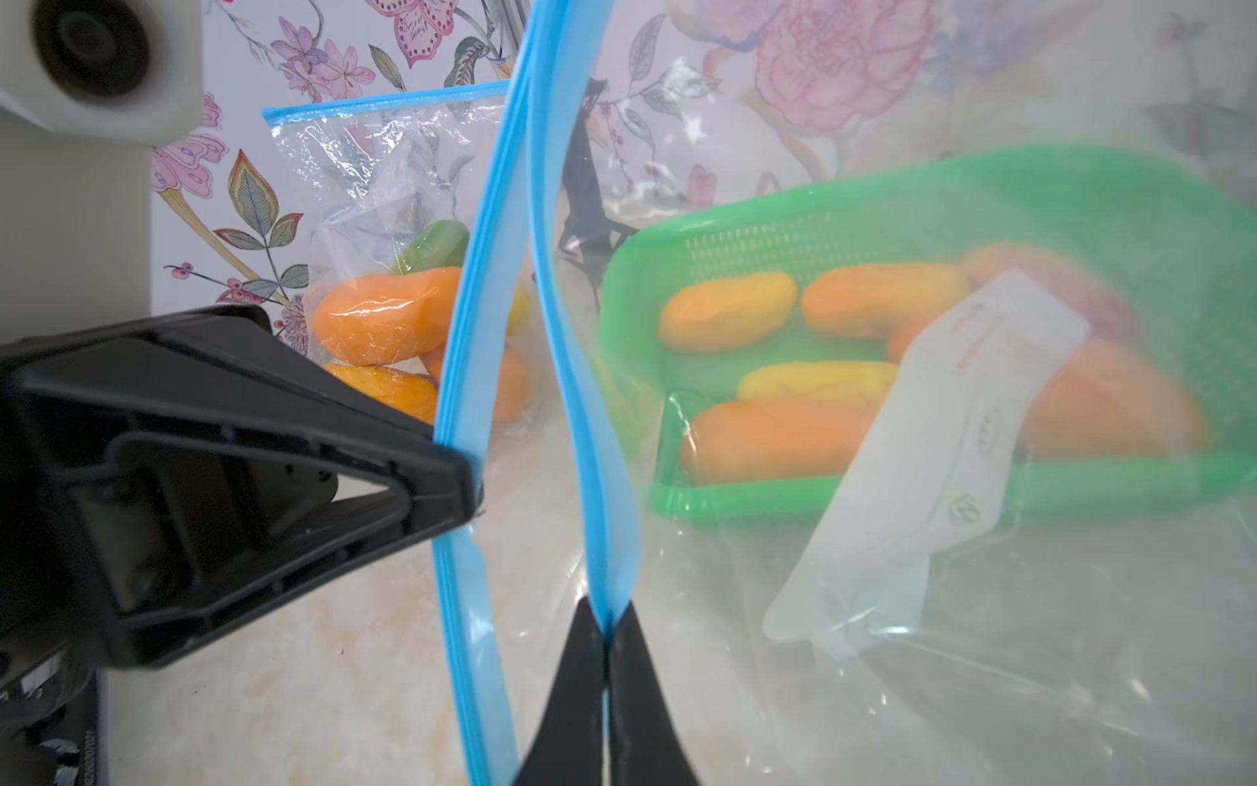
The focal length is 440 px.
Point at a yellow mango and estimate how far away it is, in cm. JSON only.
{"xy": [722, 315], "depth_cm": 36.0}
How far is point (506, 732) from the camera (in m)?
0.11
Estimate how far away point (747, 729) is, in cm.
22.8
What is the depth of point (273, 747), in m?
0.29
